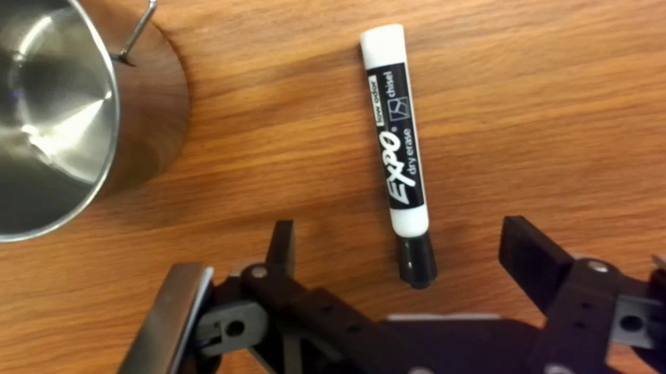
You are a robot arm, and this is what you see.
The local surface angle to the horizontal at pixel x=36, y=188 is 90 degrees.
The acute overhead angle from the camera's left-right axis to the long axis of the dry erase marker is 79 degrees.
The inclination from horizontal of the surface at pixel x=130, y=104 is 83 degrees.
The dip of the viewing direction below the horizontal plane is 77 degrees.
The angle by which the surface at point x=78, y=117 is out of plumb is 88 degrees.
